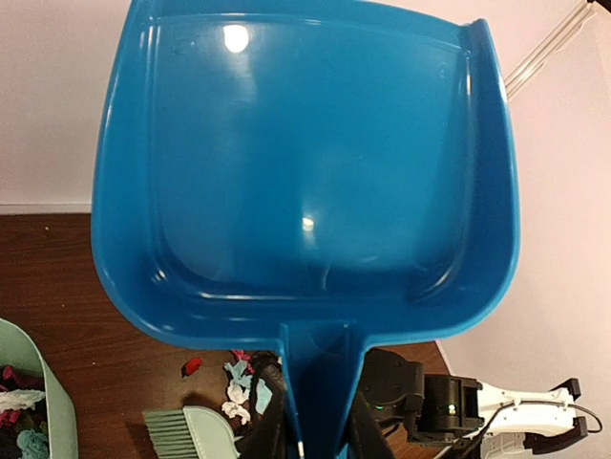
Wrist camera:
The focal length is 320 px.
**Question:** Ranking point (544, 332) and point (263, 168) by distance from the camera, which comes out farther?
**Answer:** I think point (544, 332).

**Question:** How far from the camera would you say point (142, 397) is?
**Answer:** Roughly 16.2 inches.

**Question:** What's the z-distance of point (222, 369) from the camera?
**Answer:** Around 20.1 inches.

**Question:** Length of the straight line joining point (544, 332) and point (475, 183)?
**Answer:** My estimate is 31.4 inches.

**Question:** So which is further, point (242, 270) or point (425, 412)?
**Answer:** Point (425, 412) is more distant.

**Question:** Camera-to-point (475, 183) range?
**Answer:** It's roughly 3.8 inches from the lens.

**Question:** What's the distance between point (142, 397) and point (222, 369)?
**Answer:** They're about 5.9 inches apart.

